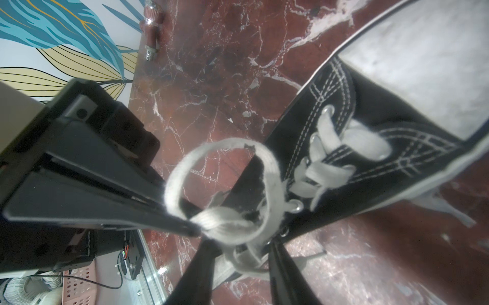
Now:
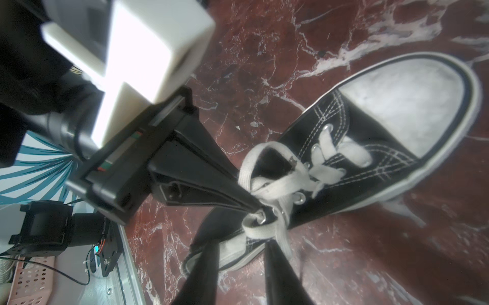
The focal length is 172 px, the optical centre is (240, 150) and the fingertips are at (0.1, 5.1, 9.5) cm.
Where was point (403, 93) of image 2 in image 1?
[431, 46]
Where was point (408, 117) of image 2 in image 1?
[443, 82]
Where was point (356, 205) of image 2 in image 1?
[374, 207]
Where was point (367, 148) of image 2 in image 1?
[383, 134]
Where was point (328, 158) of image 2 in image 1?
[330, 153]
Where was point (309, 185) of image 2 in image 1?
[307, 190]
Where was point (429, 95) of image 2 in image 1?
[476, 41]
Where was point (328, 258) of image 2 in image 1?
[345, 266]
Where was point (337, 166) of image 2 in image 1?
[342, 163]
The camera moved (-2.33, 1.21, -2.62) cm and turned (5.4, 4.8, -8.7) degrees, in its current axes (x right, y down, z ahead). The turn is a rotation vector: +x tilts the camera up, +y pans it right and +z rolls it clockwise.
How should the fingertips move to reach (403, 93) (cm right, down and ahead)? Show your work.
Match in image 1: (431, 46)
Lens distortion: small
With the camera's turn undone = (431, 46) rotated by (-5.4, -4.8, 8.7) degrees = (405, 99)
Disparity in y = 99 − 93 = 6 px, too small to triangulate
Depth by eye ≈ 10.9 cm
Right of the camera ≈ 10.4 cm
Down from the camera ≈ -3.4 cm
From the fingertips = (right, down, depth) − fingertips = (10.4, -3.4, 10.9) − (0.1, 5.1, 9.5) = (10.3, -8.5, 1.4) cm
Between the fingers? no
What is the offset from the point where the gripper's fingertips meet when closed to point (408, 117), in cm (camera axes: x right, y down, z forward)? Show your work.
Match in image 1: (443, 82)
Lens distortion: small
With the camera's turn undone = (443, 82) rotated by (-5.4, -4.8, 8.7) degrees = (413, 132)
Disparity in y = 132 − 117 = 15 px
Pixels from centre = 132 − 150 = -18 px
Depth = (focal length × move down − pixels from centre × move ahead) / disparity = (172 × 1.21 − (-18) × (-2.62)) / 15 = (208.12 − 47.16) / 15 = 160.96 / 15 = 10.7 cm
Right of the camera ≈ 10.5 cm
Down from the camera ≈ -1.9 cm
From the fingertips = (right, down, depth) − fingertips = (10.5, -1.9, 10.7) − (0.1, 5.1, 9.5) = (10.4, -7.0, 1.2) cm
Between the fingers? no
